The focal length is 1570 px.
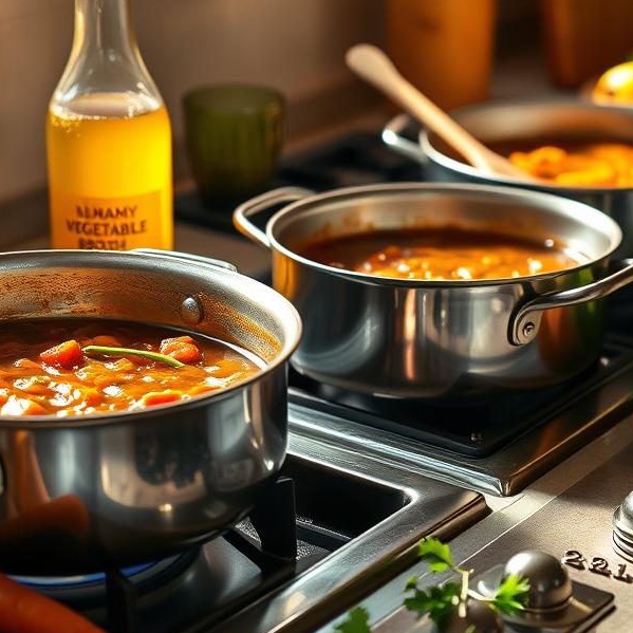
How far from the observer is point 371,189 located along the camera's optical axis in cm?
138

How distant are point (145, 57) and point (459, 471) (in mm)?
753

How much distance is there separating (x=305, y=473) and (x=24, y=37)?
2.08ft

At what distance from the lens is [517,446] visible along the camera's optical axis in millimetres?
1215

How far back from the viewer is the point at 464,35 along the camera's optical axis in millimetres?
1976

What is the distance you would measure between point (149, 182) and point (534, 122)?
0.50 m

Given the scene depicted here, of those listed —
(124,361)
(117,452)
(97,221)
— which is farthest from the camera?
(97,221)

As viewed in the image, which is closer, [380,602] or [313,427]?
[380,602]

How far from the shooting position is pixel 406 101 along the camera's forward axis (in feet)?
5.44

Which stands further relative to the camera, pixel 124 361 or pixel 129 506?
pixel 124 361

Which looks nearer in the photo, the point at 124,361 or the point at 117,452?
the point at 117,452

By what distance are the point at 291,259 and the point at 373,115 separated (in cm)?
94

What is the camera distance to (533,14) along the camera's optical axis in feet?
8.07

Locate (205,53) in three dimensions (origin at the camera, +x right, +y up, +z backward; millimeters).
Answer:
(-130, 308, -1831)

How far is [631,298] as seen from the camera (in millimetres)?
1478

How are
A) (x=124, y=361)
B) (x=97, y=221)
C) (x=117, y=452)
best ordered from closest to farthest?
(x=117, y=452), (x=124, y=361), (x=97, y=221)

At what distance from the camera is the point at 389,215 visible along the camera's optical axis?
1.39m

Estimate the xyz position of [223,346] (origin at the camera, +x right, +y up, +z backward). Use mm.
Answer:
(-65, -21, -1102)

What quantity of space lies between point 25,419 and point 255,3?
111cm

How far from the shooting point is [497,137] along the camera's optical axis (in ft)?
5.60

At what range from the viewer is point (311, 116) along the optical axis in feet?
6.71

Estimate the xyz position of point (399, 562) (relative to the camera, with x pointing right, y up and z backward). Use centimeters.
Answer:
(6, -16, -104)

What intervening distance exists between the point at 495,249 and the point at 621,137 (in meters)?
0.42
